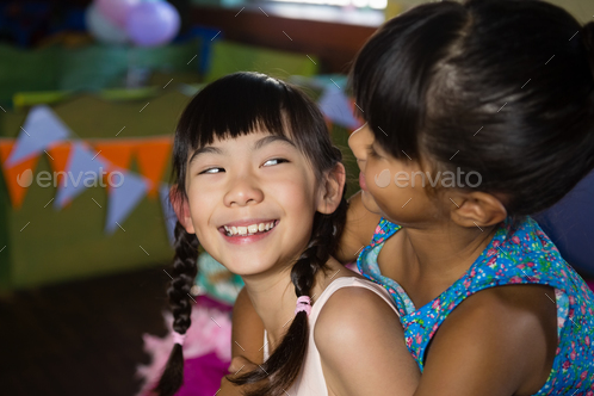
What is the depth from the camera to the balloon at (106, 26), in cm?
469.9
